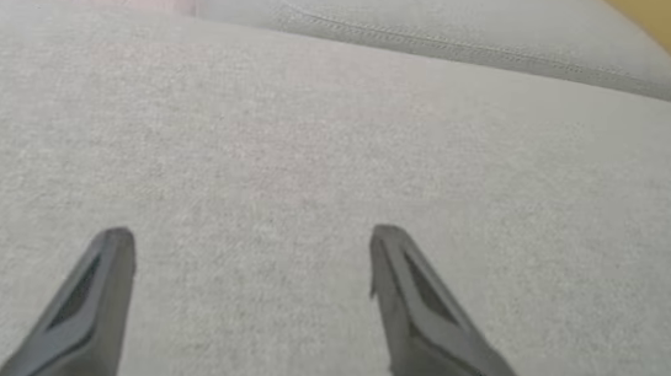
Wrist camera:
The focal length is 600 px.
Question: At what distance from the camera does the surface at (441, 111) appear? (in centimeters)
Answer: 36.8

Question: How far into the scene is the surface at (528, 175), counting from the camera? (in centimeters)
Answer: 32.9

Question: Depth order question: does the surface at (501, 6) come after the surface at (589, 258) going away from the camera?
Answer: yes

Question: How much distance separates the camera from the surface at (405, 127)? (in centimeters)
Answer: 33.7

Question: Work out how far the surface at (619, 299) is from the camera's viewpoint. (in centimeters)
Answer: 26.8

Question: Depth estimate for the surface at (483, 198), please. (in centimeters)
Answer: 29.8

